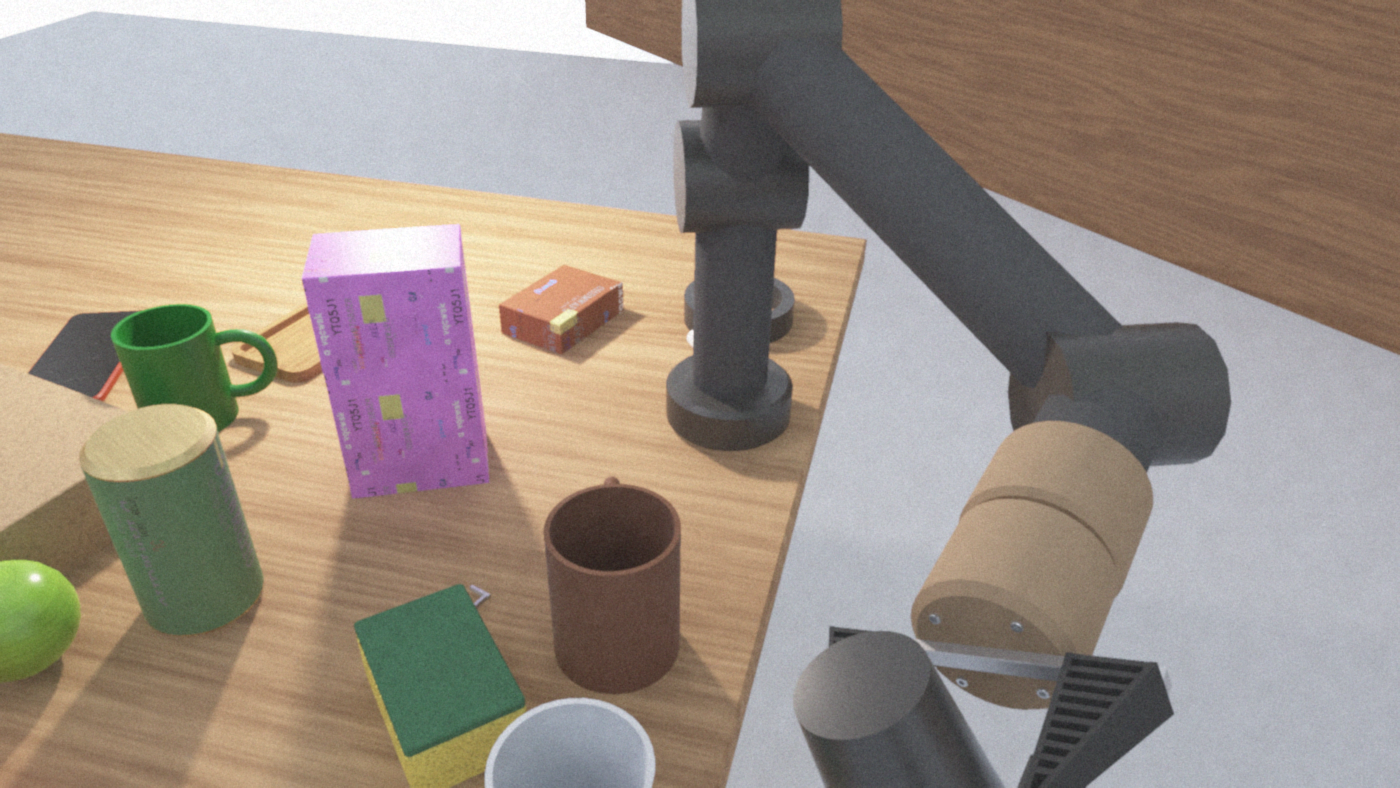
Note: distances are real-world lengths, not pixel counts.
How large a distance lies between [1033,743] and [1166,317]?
1.645 m

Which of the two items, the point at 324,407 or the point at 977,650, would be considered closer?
the point at 977,650

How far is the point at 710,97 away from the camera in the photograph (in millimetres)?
545

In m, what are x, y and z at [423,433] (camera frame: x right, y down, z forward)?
(-0.183, 0.026, 0.651)

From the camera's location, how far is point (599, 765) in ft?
1.492

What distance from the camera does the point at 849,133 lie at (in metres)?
0.513

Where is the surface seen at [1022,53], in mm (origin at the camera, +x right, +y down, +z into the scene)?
(1081, -1141, 3295)

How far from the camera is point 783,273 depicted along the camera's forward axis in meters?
0.960

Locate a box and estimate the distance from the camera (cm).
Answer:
(399,357), 61.6 cm

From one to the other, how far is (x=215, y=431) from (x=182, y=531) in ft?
0.181

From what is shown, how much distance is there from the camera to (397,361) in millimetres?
618

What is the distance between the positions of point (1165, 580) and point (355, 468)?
174.9 centimetres

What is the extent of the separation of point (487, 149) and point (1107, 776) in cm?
312.9

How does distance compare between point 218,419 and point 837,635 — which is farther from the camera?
point 218,419

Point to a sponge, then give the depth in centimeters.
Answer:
[439,685], 49.0 centimeters

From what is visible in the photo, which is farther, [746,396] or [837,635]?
[746,396]

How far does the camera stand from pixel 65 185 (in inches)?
43.56

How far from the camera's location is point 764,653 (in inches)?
69.48

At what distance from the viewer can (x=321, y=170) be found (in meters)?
3.626
